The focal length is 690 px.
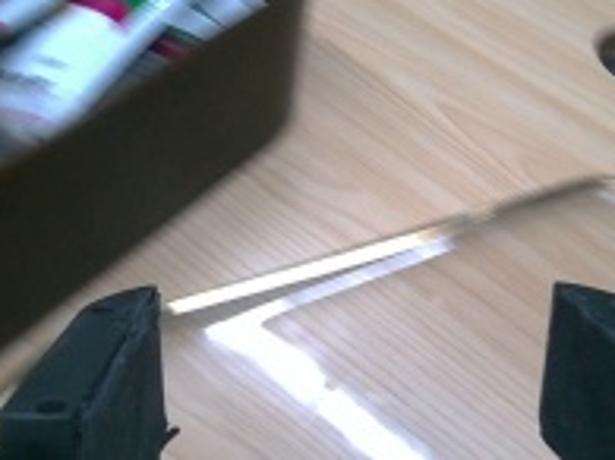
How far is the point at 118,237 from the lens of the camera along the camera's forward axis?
20.3 centimetres

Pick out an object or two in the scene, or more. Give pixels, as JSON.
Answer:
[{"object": "clear plastic lid", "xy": [509, 426]}]

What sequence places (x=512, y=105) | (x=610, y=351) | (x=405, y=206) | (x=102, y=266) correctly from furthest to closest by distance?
(x=512, y=105)
(x=405, y=206)
(x=102, y=266)
(x=610, y=351)

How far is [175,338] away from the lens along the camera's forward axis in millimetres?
197

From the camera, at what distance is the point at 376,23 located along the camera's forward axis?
309 millimetres

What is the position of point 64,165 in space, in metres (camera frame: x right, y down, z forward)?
(-0.058, -0.015, 0.165)

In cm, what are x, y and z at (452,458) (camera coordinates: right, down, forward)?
(4.0, 6.3, 18.5)

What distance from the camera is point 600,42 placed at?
32.4cm

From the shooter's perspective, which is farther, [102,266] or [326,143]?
[326,143]

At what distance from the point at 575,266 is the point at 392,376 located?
0.082 meters

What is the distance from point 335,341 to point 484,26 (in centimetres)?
18.4

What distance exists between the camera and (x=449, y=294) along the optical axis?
0.221m

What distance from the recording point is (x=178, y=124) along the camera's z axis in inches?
7.72

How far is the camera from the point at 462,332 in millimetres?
212

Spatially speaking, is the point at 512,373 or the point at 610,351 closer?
the point at 610,351

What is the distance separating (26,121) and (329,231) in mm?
99

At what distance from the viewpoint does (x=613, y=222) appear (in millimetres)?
251

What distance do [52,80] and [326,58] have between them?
127 millimetres
